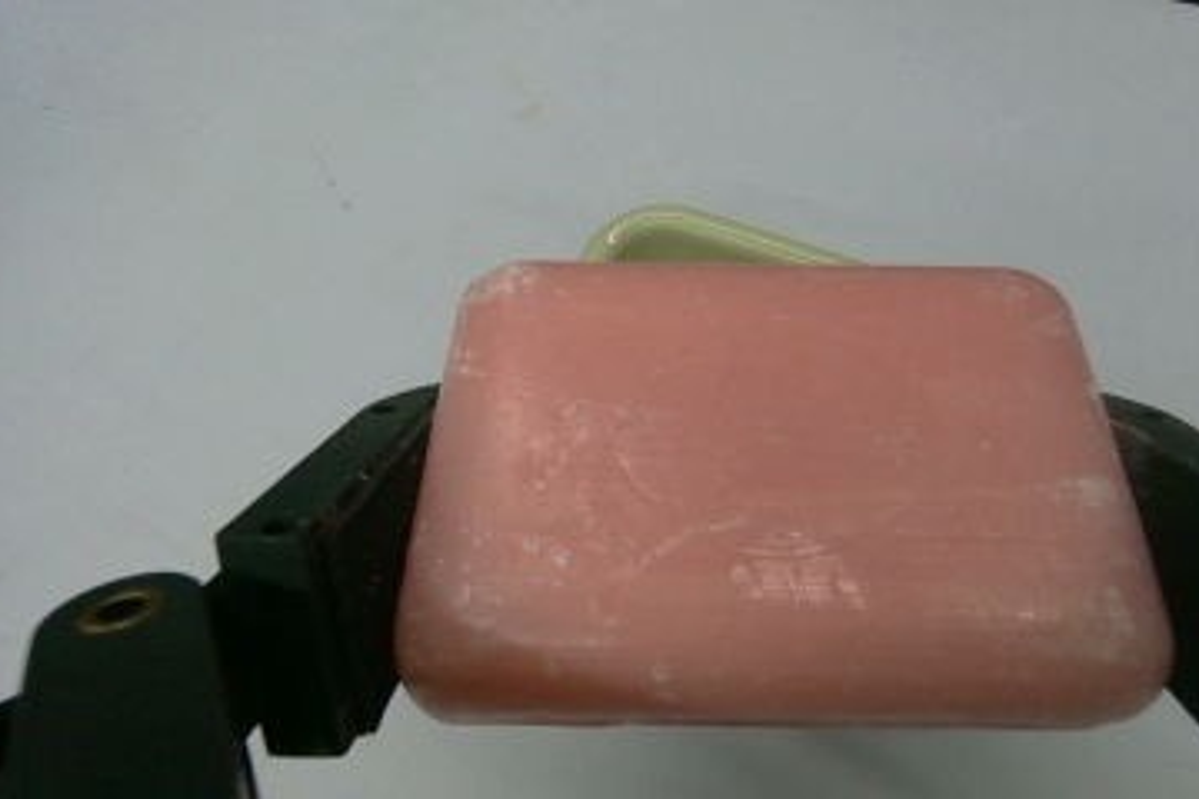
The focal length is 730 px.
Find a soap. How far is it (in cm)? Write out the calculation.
Pixel: (777, 514)
Endpoints: (421, 494), (1130, 494)
Apparent size = 1130 - 421 = 709 px
Real size ≈ 7.2 cm
Distance from the camera = focal length × real size / apparent size = 730 × 7.2 / 709 = 7.4 cm
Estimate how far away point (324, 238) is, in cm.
24.1
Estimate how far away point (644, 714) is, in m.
0.066
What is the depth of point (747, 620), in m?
0.065
